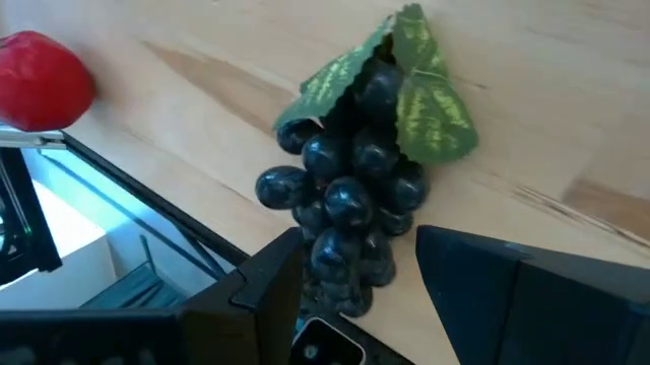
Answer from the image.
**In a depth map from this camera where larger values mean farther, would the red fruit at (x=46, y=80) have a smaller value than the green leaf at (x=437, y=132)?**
no

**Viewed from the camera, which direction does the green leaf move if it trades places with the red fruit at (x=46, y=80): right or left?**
left

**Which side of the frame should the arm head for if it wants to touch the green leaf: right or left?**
right

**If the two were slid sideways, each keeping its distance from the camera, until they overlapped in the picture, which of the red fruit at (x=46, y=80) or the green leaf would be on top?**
the green leaf

